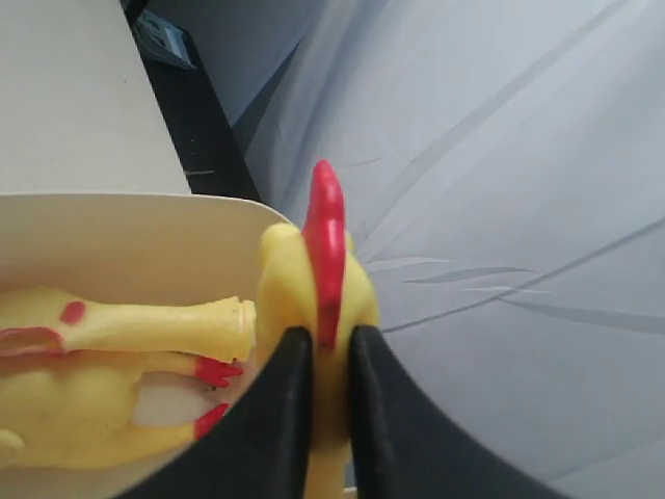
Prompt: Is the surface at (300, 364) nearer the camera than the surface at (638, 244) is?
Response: Yes.

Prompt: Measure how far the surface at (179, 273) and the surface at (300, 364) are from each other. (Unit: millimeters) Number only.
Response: 295

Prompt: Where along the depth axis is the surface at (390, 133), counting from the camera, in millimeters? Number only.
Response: 578

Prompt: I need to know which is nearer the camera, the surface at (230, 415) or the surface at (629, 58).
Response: surface at (230, 415)

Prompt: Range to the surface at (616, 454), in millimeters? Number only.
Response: 400

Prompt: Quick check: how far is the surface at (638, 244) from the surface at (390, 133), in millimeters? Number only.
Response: 277

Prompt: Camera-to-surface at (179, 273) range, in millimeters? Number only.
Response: 373

